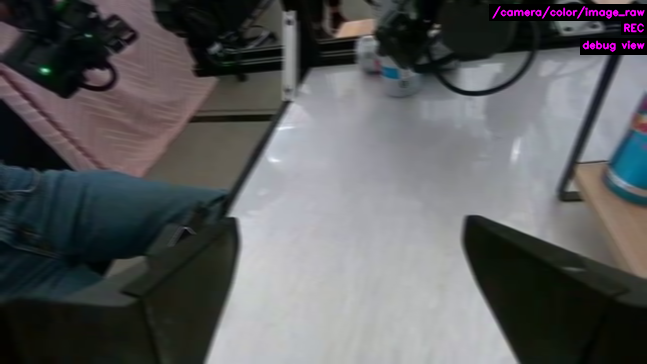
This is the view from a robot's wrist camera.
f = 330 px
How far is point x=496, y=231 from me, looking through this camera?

9.2 cm

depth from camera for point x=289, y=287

32.7 cm

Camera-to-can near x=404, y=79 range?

47.8 cm

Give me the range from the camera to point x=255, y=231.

38.7 cm

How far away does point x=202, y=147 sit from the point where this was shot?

192.2 cm

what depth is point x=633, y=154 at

23.4 cm

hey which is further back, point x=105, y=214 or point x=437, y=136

point x=105, y=214

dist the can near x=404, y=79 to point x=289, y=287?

33.3 cm

